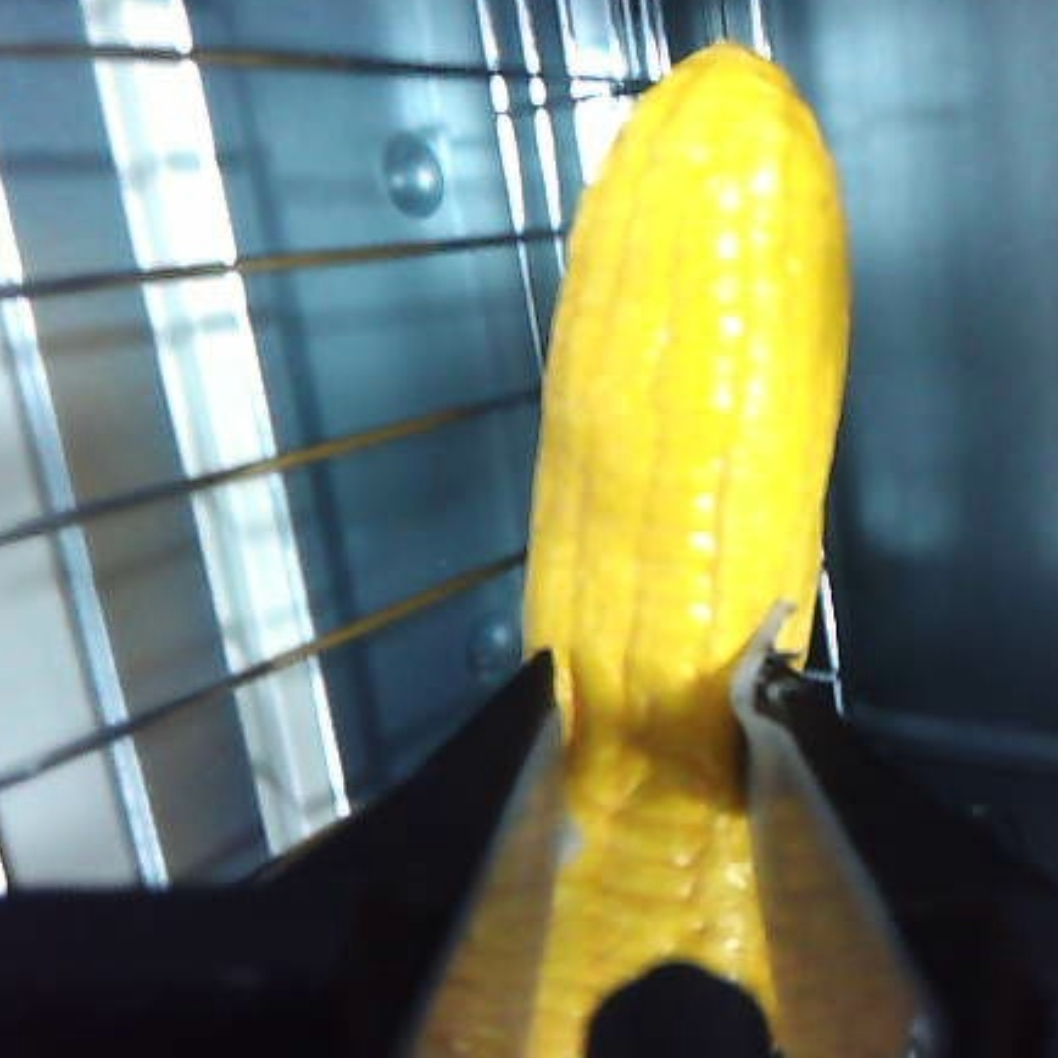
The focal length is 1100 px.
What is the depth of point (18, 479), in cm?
18.4
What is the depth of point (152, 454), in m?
0.202
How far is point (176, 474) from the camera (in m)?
0.205
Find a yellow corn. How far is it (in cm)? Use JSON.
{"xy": [698, 357], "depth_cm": 12.0}
